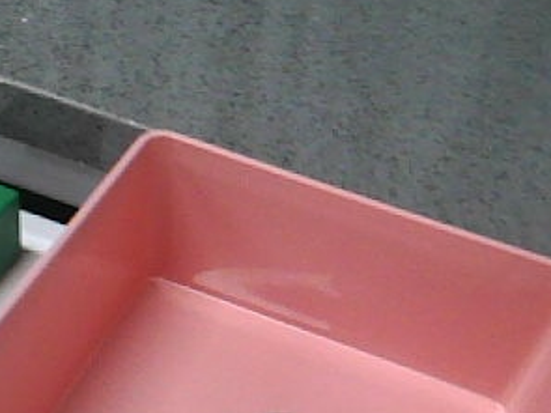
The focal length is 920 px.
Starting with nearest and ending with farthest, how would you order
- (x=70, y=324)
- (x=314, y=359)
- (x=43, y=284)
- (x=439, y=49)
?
(x=43, y=284)
(x=70, y=324)
(x=314, y=359)
(x=439, y=49)

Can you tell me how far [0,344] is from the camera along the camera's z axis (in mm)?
366

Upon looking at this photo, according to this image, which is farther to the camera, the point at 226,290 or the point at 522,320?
the point at 226,290

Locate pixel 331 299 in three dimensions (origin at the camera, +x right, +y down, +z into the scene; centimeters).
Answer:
(3.0, 5.1, 49.6)

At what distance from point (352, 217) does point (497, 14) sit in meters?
0.266

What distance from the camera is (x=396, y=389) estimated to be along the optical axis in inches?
19.58

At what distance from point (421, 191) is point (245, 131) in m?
0.099

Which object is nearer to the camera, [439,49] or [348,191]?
[348,191]

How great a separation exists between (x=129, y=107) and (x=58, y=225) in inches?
3.81

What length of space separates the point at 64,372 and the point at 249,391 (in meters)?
0.098

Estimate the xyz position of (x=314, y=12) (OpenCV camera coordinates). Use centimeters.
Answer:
(2.6, -12.8, 61.4)

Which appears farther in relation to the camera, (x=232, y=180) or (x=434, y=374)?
(x=434, y=374)

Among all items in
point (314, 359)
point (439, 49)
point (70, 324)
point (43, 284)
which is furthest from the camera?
point (439, 49)

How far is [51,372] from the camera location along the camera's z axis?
0.425 m

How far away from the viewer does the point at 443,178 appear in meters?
0.499

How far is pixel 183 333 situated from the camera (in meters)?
0.501

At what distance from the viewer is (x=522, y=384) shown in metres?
0.484

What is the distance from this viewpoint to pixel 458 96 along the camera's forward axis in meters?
0.567

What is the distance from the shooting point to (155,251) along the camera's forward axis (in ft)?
1.667

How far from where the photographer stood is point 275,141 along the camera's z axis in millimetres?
498

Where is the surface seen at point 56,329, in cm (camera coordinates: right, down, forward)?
(-10.0, 5.7, 41.7)

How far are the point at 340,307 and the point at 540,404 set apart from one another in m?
0.113

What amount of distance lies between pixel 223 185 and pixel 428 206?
4.19 inches
